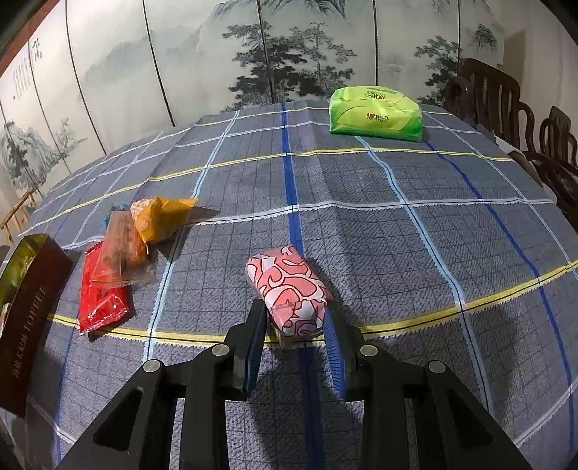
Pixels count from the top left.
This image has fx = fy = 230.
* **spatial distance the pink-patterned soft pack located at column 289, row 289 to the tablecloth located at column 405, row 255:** 92 mm
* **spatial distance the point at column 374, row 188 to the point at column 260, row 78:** 902 mm
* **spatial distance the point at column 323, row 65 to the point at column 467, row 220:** 962 mm
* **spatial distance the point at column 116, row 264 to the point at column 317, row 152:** 249 mm
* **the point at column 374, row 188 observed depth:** 209 mm
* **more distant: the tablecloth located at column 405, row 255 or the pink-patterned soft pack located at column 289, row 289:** the tablecloth
